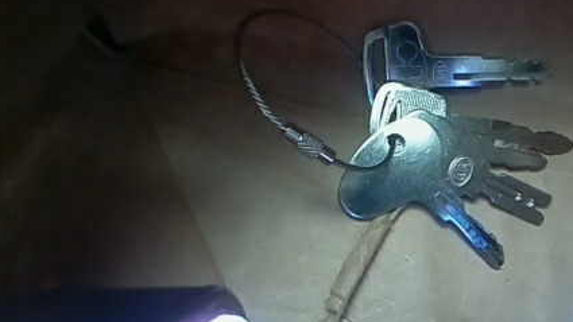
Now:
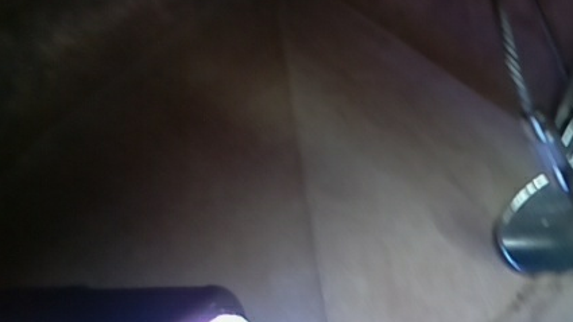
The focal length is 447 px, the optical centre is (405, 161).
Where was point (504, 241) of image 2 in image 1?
[345, 203]
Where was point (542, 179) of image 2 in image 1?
[362, 151]
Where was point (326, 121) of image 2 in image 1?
[198, 167]
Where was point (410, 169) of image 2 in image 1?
[265, 178]
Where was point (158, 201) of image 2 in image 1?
[105, 260]
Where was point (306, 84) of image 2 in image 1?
[177, 146]
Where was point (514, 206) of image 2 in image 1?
[345, 178]
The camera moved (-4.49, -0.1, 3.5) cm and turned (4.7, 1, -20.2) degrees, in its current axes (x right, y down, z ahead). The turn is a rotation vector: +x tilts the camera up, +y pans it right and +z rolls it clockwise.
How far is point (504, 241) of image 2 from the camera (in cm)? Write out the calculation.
Match in image 1: (345, 203)
Lens distortion: small
Corrected for the turn = (345, 203) rotated by (-4.7, -1, 20.2) degrees = (319, 215)
Shift in x = 319 - 504 = -185 px
Pixels from centre = 319 - 405 = -86 px
Depth = (focal length * move right - pixels from centre * move ahead) / shift = (447 * (-4.49) - (-86) * 3.5) / (-185) = (-2007.03 - (-301)) / (-185) = -1706.03 / (-185) = 9.2 cm
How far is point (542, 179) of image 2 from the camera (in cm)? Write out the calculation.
Match in image 1: (362, 151)
Lens distortion: small
Corrected for the turn = (362, 151) rotated by (-4.7, -1, 20.2) degrees = (354, 171)
Shift in x = 354 - 542 = -188 px
Pixels from centre = 354 - 405 = -51 px
Depth = (focal length * move right - pixels from centre * move ahead) / shift = (447 * (-4.49) - (-51) * 3.5) / (-188) = (-2007.03 - (-178.5)) / (-188) = -1828.53 / (-188) = 9.7 cm
